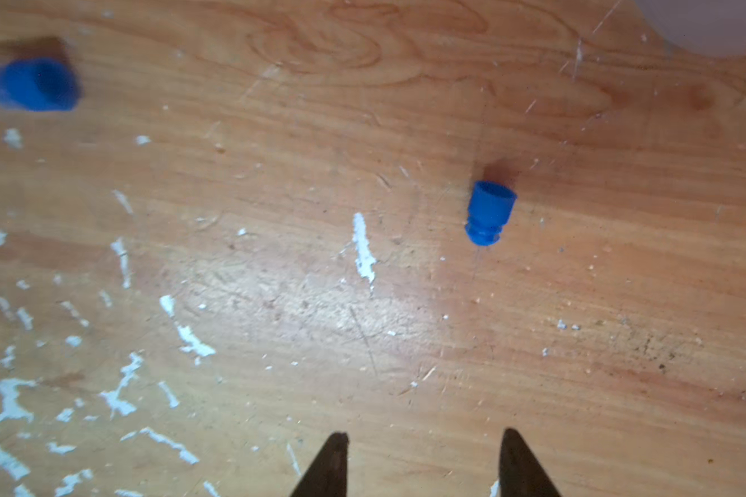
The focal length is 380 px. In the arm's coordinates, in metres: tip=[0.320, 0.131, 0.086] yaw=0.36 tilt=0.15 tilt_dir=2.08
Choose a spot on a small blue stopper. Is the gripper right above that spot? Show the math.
Small blue stopper: pixel (494, 198)
Spot straight below the gripper: (432, 308)
Gap right in the image: about 0.023 m
Gap up in the image: about 0.049 m
Image right, in the arm's axes = (cos(yaw), sin(yaw)) = (cos(0.36), sin(0.36)) = (0.936, 0.352)
Image up, in the arm's axes = (-sin(yaw), cos(yaw)) = (-0.352, 0.936)
Move = gap right * image right + gap up * image up = 0.023 * (0.936, 0.352) + 0.049 * (-0.352, 0.936) = (0.004, 0.054) m
Target = tip + move = (0.320, 0.131) + (0.004, 0.054) = (0.324, 0.185) m
Length of the move = sqrt(0.004^2 + 0.054^2) = 0.054 m
Lined up (within 0.02 m)? 0.054 >= 0.02, so no
